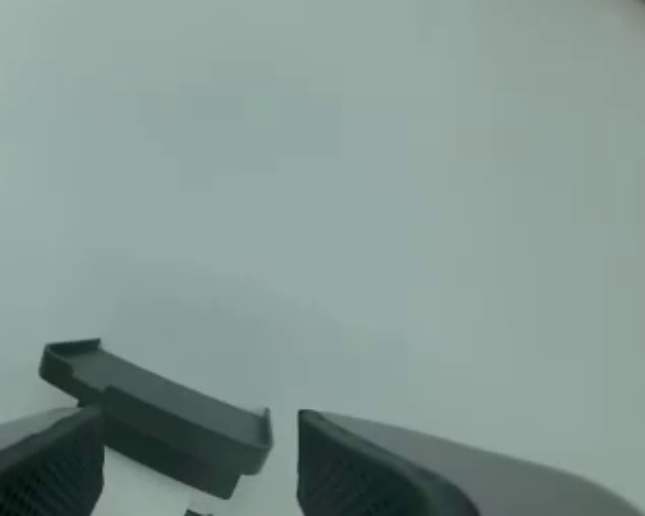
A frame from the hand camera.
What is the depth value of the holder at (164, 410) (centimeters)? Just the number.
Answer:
15.1
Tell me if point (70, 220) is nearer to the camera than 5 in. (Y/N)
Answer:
N
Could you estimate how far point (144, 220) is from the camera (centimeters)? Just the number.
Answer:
25.8
